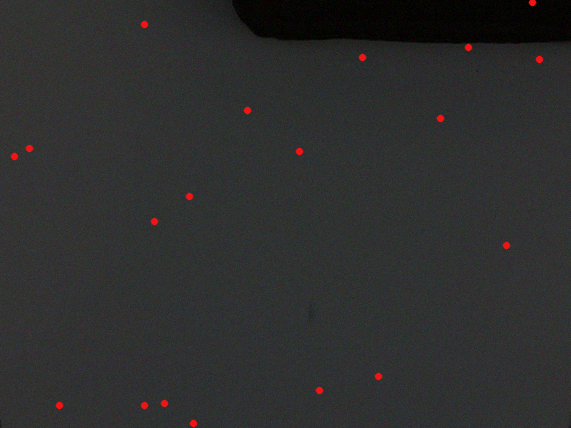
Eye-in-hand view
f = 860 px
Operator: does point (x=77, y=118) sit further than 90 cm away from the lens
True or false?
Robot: False.
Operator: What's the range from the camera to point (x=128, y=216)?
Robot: It's 43.4 cm away.
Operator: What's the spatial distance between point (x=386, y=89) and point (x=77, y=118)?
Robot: It comes to 18.4 cm.
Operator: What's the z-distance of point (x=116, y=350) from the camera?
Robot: 38.5 cm, roughly.
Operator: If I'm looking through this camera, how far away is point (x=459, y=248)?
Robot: The camera is 45.3 cm from point (x=459, y=248).
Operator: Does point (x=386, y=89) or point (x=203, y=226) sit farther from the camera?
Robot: That's point (x=386, y=89).
